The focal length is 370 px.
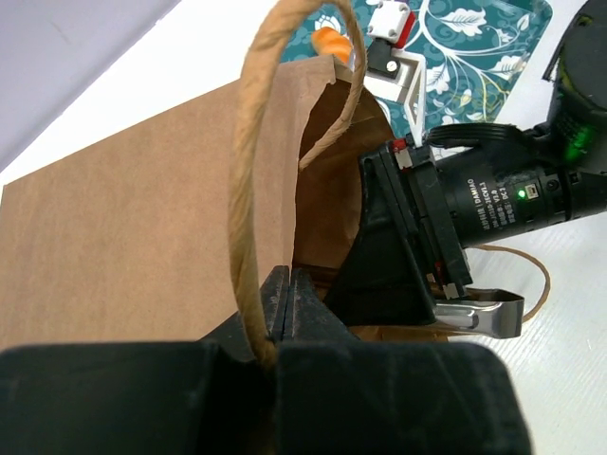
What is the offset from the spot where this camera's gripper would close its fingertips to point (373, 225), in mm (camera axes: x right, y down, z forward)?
(42, -20, 53)

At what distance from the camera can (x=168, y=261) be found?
0.192 m

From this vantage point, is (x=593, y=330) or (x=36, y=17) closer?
(x=593, y=330)

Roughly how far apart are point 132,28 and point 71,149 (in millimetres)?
177

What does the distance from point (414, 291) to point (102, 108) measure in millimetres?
443

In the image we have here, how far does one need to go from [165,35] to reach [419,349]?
0.557 meters

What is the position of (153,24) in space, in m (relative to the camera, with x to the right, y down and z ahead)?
(-0.204, -0.279, 0.490)

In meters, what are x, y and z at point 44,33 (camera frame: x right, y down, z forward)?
(-0.285, -0.217, 0.400)

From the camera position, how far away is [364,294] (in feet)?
0.705

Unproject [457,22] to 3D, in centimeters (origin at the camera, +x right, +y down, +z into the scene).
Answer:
(18.1, -25.2, 43.9)

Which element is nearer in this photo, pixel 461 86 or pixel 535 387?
pixel 535 387

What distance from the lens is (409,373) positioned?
33mm

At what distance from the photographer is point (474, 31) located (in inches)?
17.04

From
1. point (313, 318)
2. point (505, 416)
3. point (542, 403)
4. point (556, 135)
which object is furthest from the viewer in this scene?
point (542, 403)

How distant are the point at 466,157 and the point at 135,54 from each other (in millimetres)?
456

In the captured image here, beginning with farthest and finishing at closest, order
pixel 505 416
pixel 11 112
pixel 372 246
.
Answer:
pixel 11 112
pixel 372 246
pixel 505 416

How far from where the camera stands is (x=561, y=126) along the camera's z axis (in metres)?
0.157

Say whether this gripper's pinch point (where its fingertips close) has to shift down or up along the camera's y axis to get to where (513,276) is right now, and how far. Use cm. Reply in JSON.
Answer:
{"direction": "down", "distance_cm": 2.5}

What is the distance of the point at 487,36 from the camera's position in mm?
429

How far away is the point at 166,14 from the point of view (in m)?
0.493

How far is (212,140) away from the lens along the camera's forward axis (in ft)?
0.662

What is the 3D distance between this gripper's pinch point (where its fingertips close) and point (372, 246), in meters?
0.071

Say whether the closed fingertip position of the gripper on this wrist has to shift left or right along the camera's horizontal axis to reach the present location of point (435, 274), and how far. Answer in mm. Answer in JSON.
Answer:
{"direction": "right", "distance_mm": 78}

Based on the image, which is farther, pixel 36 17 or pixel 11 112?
pixel 11 112

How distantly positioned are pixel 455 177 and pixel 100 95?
0.454 m

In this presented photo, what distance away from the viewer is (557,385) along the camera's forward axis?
321 mm

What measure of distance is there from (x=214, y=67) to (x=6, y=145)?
0.266m
